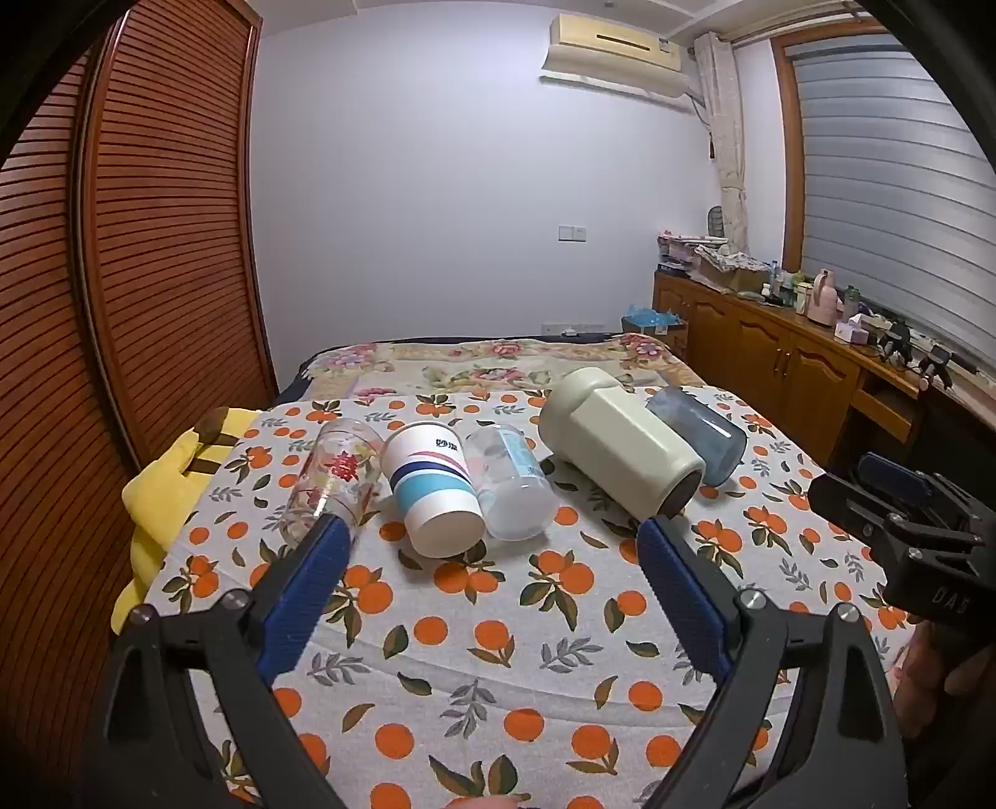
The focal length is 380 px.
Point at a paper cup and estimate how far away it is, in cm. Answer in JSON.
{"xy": [423, 462], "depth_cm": 25.8}
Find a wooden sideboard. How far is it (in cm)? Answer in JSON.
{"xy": [779, 361], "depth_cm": 127.2}
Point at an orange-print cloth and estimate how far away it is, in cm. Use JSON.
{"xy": [534, 669], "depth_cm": 18.0}
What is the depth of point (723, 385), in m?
1.664
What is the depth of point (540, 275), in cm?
213.4
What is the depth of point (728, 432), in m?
0.301
